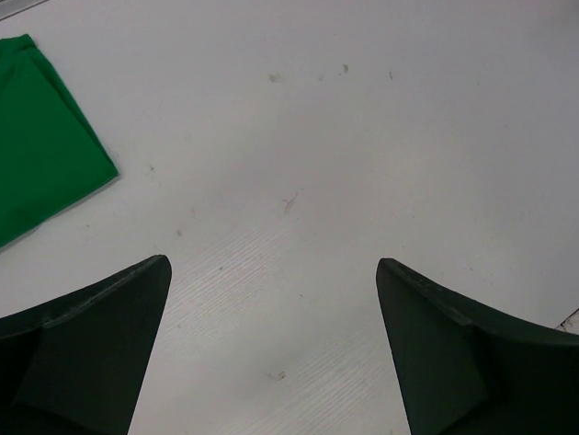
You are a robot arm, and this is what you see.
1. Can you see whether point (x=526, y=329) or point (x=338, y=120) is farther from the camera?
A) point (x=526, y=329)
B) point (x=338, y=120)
B) point (x=338, y=120)
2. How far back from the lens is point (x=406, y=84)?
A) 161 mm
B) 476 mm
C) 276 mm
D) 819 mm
B) 476 mm
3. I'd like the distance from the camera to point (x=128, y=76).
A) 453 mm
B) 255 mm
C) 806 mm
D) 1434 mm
A) 453 mm
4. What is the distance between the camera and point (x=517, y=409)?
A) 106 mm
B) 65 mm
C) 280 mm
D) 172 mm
B) 65 mm
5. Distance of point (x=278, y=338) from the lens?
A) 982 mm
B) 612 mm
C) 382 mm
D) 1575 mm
C) 382 mm
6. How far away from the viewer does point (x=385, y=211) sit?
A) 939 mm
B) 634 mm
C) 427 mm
C) 427 mm
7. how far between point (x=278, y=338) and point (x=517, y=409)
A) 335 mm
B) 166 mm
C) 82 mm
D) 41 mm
A) 335 mm
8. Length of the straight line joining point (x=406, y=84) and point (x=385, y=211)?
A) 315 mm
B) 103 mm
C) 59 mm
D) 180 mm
D) 180 mm
